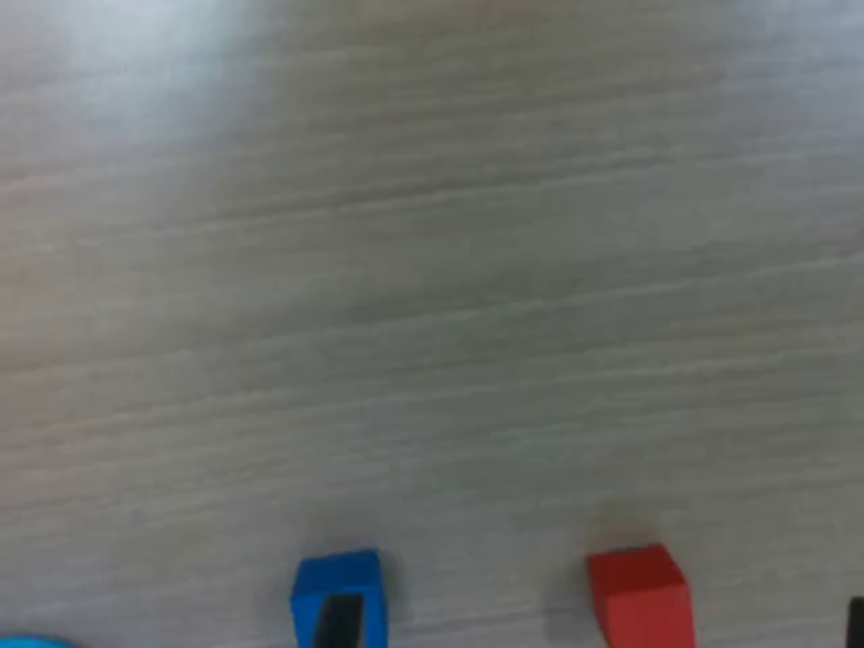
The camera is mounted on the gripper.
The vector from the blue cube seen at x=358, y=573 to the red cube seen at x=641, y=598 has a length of 8.6 cm.
